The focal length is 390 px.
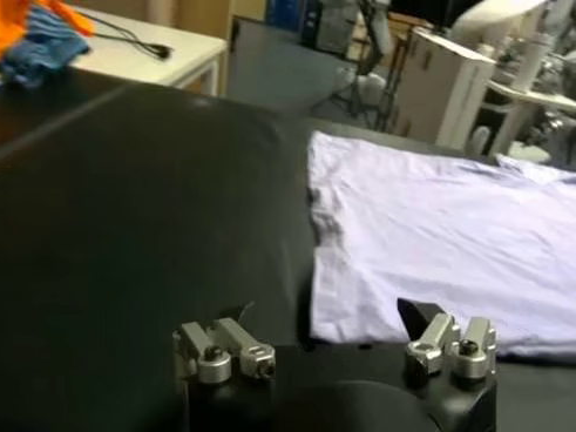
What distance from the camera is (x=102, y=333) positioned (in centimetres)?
25.0

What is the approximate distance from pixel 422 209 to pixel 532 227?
14.8 centimetres

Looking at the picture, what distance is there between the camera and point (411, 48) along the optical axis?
5.952 feet

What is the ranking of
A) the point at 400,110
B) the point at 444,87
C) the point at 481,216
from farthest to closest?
1. the point at 400,110
2. the point at 444,87
3. the point at 481,216

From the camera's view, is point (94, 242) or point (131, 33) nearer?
point (94, 242)

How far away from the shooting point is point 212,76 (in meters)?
1.194

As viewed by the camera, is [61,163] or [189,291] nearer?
[189,291]

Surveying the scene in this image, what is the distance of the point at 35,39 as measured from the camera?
59.4cm

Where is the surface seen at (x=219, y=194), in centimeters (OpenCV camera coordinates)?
(-7.2, -2.3, 41.9)

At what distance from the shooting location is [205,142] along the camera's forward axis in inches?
20.64

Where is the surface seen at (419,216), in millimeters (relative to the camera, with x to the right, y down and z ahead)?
(156, 1, 446)

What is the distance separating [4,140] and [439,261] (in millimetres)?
483

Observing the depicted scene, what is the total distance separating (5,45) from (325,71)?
4.670 meters

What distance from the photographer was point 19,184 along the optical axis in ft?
1.229

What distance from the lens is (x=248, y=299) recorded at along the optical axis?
0.974ft

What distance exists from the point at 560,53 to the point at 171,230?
3112 millimetres

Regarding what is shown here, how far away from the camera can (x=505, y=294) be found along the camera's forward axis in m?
0.345

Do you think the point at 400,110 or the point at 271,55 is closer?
the point at 400,110

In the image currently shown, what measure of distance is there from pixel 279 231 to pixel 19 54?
1.569ft

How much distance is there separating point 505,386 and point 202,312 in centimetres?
22.2

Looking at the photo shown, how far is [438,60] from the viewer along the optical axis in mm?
1448

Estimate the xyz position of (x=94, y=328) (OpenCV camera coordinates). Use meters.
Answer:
(-0.123, 0.071, 0.253)

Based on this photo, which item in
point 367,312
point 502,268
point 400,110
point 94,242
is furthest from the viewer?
point 400,110
